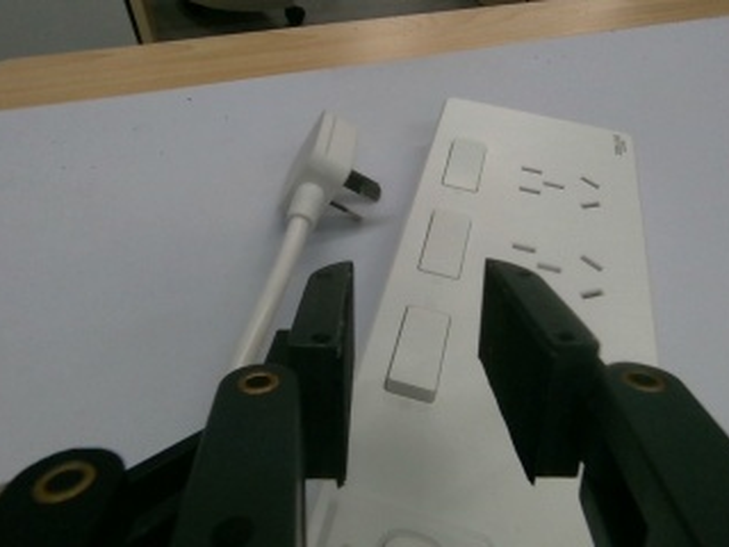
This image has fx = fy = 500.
Which would the camera see as farther away: pixel column 459, row 37 or the plug located at column 333, row 160?
Pixel column 459, row 37.
How far is the strip located at column 545, row 229 from where the picture was taken? (in centimeters) No need to be exact.
18 cm.
What is the distance between the camera and pixel column 115, row 340? (in centimeters) No need to be exact.
17 cm.
Is the separation between pixel column 176, row 112 and the camera under 54 cm? Answer yes or no.
Yes.
distance camera pixel column 201, row 206
(in centimeters) No need to be exact.
21 cm.
In three-dimensional space, how far apart are the plug located at column 333, row 160 and the strip located at column 545, row 229? (in centimeters) No need to be exact.
8 cm.
What distance is pixel column 515, row 147 from the camera at? (in centimeters) No need to be exact.
21 cm.
